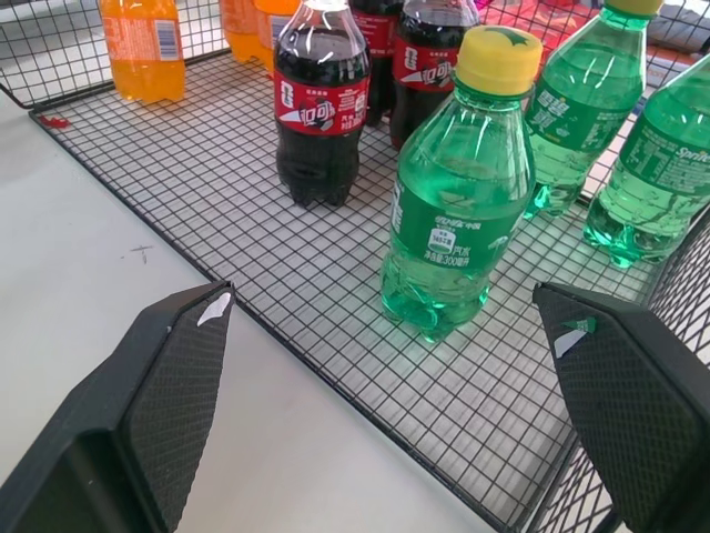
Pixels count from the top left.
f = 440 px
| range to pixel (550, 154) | 29 centimetres. |
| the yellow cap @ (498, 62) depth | 16 centimetres. |
